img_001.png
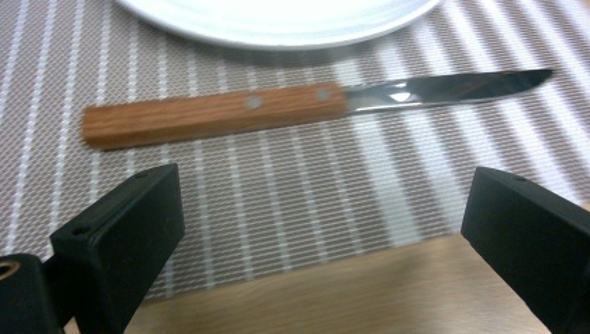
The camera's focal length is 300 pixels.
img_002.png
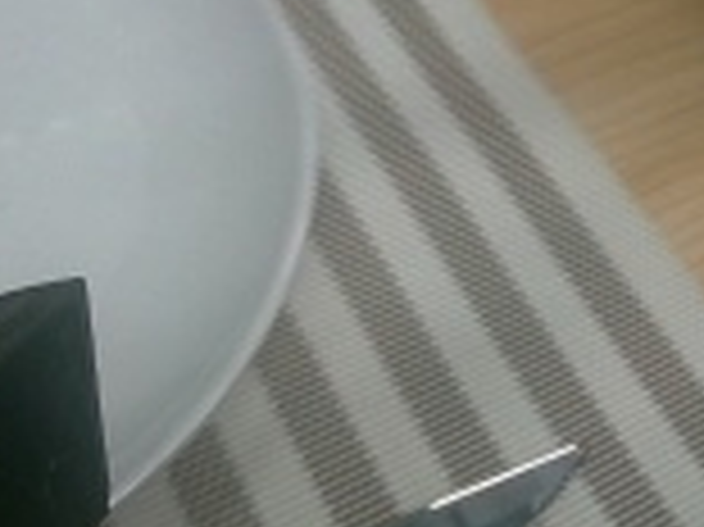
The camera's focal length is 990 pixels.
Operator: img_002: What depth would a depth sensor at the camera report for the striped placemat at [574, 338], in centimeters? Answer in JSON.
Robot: {"result_cm": 19.8}
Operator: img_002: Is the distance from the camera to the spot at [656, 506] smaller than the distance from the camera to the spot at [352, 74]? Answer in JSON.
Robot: {"result": true}
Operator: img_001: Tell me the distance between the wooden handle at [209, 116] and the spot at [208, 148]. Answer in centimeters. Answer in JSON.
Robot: {"result_cm": 1.3}
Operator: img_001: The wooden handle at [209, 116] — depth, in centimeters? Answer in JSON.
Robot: {"result_cm": 11.3}
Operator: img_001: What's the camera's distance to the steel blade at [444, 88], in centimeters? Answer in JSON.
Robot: {"result_cm": 13.3}
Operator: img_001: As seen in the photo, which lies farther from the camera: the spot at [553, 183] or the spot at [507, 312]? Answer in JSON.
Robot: {"result": "spot at [553, 183]"}
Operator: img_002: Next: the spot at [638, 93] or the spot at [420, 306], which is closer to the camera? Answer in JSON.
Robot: {"result": "spot at [420, 306]"}
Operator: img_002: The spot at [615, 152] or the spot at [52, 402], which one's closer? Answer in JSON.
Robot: {"result": "spot at [52, 402]"}
